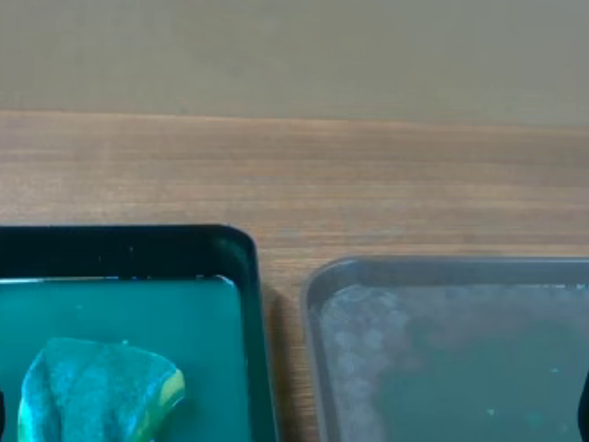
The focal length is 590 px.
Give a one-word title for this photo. Trays
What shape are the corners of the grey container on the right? Rounded
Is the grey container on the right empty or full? It looks empty
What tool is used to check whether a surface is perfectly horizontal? A spirit level
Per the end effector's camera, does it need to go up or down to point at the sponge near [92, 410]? Down.
